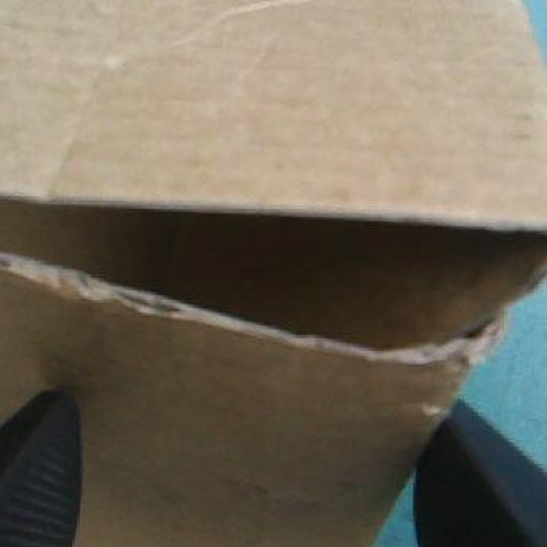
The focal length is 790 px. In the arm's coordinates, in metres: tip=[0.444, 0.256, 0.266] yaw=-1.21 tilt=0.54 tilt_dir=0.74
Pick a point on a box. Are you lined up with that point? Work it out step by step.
Box: pixel (220, 169)
Where the gripper would land: (248, 450)
Offset right in the picture: about 0.004 m
Offset up in the picture: about 0.036 m
Picture right, in the arm's axes = (cos(yaw), sin(yaw)) = (cos(-1.21), sin(-1.21)) = (0.353, -0.936)
Picture up, in the arm's axes = (-sin(yaw), cos(yaw)) = (0.936, 0.353)
Move = offset right * picture right + offset up * picture up = 0.004 * (0.353, -0.936) + 0.036 * (0.936, 0.353) = (0.035, 0.009) m
New position = tip + move = (0.444, 0.256) + (0.035, 0.009) = (0.479, 0.265) m
Length of the move = sqrt(0.035^2 + 0.009^2) = 0.036 m
Lined up (within 0.02 m)? 0.036 >= 0.02, so no
